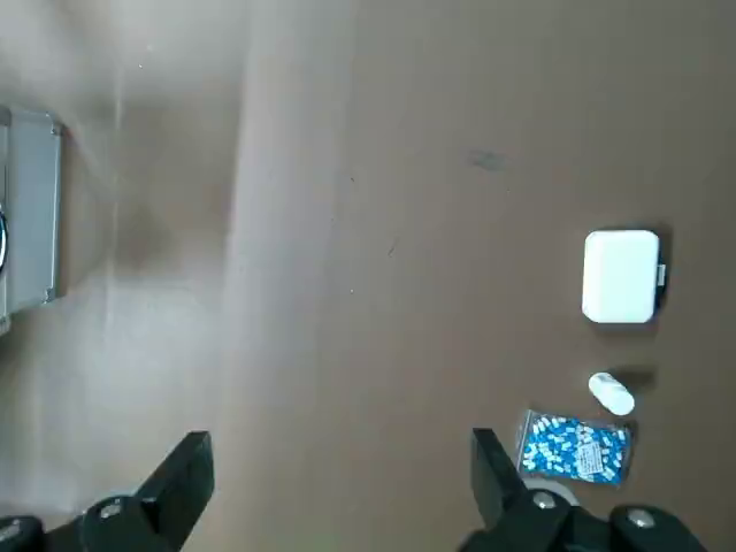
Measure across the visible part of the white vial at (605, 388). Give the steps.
Actual size ≈ 6.0 cm
Edges: (592, 375), (629, 412)
Apparent size = √((629 − 592)² + (412 − 375)²) = 52 px
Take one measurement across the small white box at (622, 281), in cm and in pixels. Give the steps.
Actual size ≈ 10.8 cm
Edges: (622, 230), (622, 322)
Apparent size = 322 − 230 = 92 px
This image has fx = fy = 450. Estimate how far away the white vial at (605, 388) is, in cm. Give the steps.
Distance = focal length × actual size / apparent size = 450 × 6.0 / 52 = 51.9 cm
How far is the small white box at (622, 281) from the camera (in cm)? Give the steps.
Distance = focal length × actual size / apparent size = 450 × 10.8 / 92 = 52.8 cm
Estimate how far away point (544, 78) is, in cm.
51.2
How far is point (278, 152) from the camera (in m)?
0.55
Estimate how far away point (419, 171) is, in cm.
54.3
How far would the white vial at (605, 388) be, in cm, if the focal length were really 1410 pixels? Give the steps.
Distance = focal length × actual size / apparent size = 1410 × 6.0 / 52 = 162.7 cm
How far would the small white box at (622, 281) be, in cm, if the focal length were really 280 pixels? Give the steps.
Distance = focal length × actual size / apparent size = 280 × 10.8 / 92 = 32.9 cm
